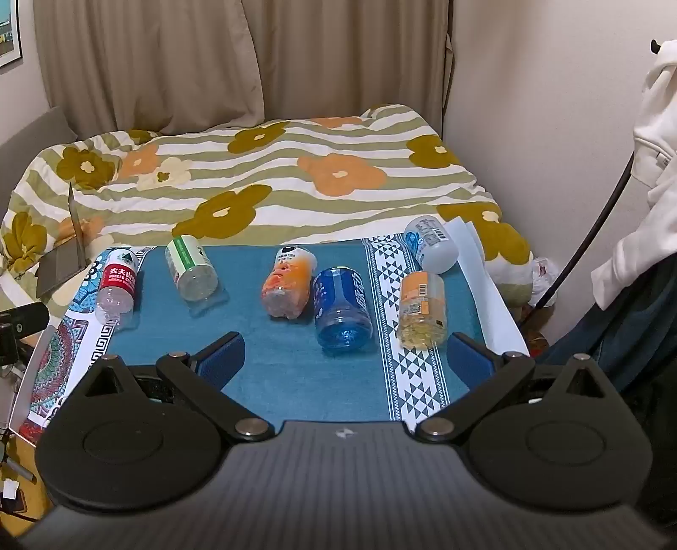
Q: What size is the blue bottle along its longest edge? A rough figure will do.
A: 100mm
Q: will need to grip the blue bottle, how wide is it
A rough figure will do.
A: 59mm
